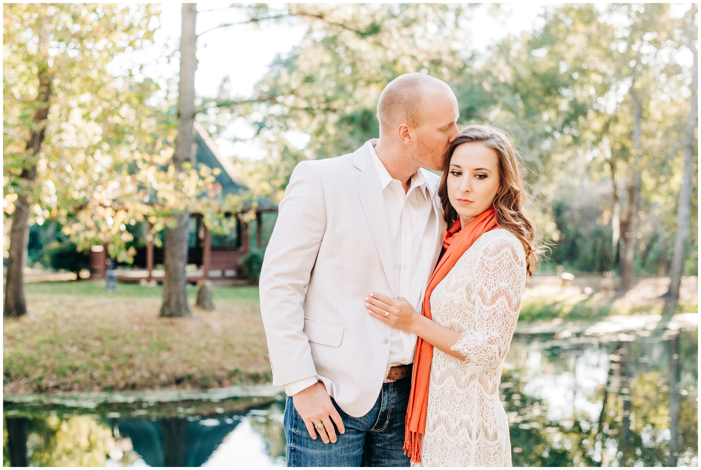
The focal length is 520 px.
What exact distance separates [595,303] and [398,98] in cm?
1701

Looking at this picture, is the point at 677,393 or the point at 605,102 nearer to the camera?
the point at 677,393

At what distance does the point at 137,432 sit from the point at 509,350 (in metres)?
8.22

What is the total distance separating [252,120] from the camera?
37.0 feet

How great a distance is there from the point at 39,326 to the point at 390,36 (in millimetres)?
8515

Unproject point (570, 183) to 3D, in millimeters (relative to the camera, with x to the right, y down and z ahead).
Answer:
(10371, -2433, 24672)

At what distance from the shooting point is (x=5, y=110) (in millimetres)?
7457

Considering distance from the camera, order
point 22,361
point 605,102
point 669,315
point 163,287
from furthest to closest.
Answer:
point 605,102
point 669,315
point 163,287
point 22,361

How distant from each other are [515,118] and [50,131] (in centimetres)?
940

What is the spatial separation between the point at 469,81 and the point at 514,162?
8.96 metres

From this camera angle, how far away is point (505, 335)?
2062 millimetres

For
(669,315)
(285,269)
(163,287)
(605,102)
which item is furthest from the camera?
(605,102)

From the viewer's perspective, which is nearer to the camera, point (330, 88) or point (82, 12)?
point (82, 12)

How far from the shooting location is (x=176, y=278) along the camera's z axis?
10.2 m

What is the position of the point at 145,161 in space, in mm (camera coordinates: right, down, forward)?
(-3255, -1173, 8312)

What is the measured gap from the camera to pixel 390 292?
88.5 inches

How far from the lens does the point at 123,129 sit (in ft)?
22.9

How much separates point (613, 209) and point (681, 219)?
4855 millimetres

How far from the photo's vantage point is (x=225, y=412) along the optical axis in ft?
23.3

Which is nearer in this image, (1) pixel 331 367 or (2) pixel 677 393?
(1) pixel 331 367

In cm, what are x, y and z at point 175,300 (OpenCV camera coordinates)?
(-343, 128, 1027)

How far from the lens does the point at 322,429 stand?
212cm

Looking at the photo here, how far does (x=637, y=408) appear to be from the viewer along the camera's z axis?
782 cm
